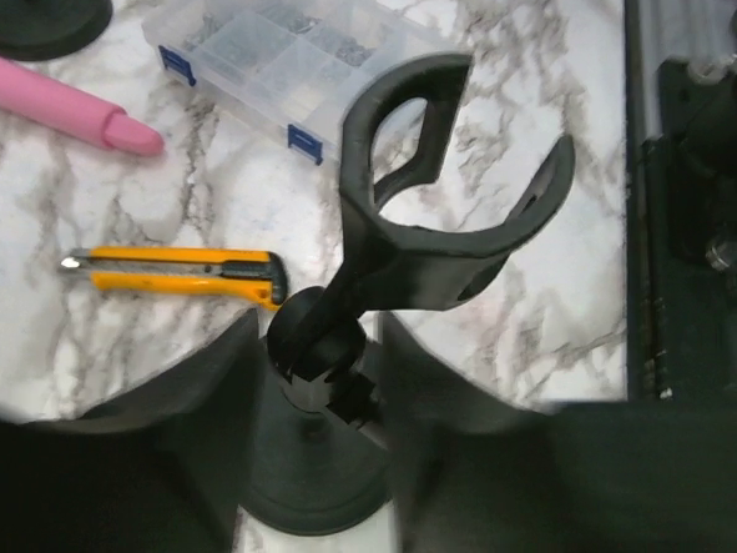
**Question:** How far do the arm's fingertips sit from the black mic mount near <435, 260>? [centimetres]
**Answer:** about 7.7 cm

